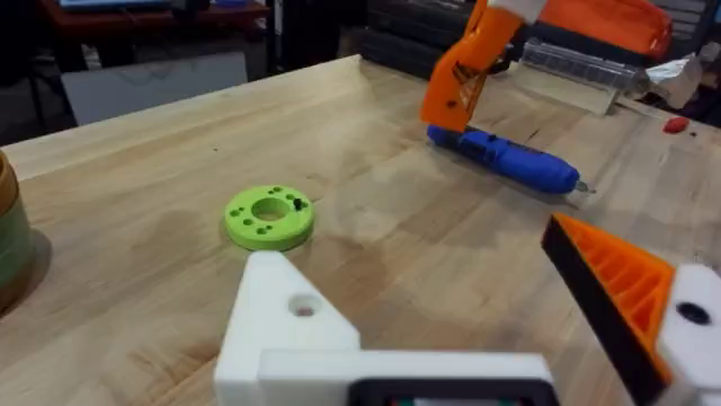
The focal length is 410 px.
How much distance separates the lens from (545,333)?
0.353 metres

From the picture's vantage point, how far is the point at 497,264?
1.361 ft

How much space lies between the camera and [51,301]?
12.91 inches

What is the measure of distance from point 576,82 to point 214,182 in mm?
677

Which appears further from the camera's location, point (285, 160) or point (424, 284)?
point (285, 160)

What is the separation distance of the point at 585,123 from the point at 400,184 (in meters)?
0.427

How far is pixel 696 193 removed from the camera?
57.1 centimetres

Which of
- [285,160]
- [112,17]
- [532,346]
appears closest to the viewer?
[532,346]

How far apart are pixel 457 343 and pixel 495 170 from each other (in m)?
0.294

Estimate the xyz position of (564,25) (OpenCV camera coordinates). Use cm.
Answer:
(37.9, -33.1, 74.8)

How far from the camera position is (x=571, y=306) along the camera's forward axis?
1.250 feet

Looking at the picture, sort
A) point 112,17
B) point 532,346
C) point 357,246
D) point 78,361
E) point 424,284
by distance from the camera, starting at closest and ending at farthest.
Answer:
point 78,361 → point 532,346 → point 424,284 → point 357,246 → point 112,17

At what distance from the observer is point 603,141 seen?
674mm

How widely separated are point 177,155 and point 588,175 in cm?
55.7

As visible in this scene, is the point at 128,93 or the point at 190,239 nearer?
the point at 190,239

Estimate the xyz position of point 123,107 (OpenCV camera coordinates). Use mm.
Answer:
(-819, -347, 1435)

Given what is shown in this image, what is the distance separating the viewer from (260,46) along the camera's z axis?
2943mm

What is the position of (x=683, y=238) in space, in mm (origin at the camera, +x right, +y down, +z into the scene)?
(384, 37, 483)

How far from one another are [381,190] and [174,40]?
1.305 metres

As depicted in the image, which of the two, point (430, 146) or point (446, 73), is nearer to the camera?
point (446, 73)

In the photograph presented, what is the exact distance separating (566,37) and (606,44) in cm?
7.0

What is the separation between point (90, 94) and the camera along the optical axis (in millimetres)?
1365

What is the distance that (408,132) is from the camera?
0.626 m
